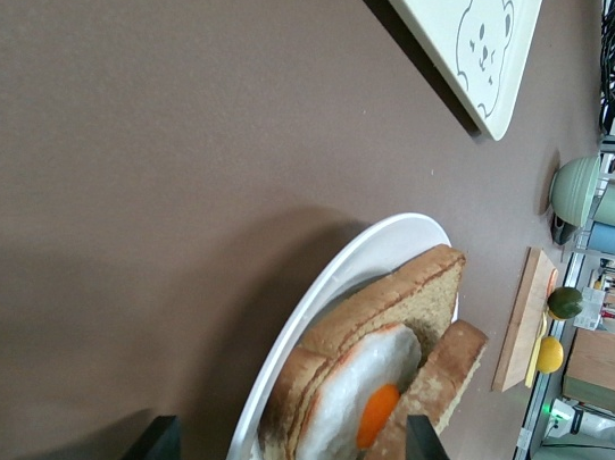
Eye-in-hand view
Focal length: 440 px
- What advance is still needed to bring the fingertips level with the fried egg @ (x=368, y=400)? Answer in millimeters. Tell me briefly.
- Along the tool axis, the fried egg @ (x=368, y=400) sits beyond the tool tip by 30 mm.
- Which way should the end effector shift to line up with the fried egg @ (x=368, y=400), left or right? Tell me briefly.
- The side of the gripper that the fried egg @ (x=368, y=400) is on is the right.
